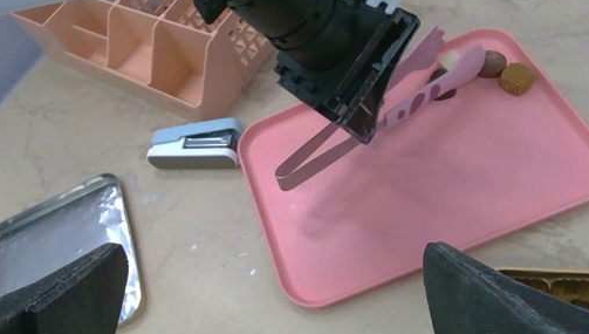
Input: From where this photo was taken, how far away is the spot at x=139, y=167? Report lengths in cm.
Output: 58.2cm
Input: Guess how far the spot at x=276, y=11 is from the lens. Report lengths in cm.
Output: 32.3cm
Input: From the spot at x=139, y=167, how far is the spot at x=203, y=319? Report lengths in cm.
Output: 20.6cm
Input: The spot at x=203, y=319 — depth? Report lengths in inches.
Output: 18.3in
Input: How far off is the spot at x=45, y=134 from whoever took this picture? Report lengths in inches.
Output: 25.7in
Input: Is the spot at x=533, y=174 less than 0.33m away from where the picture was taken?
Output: Nope
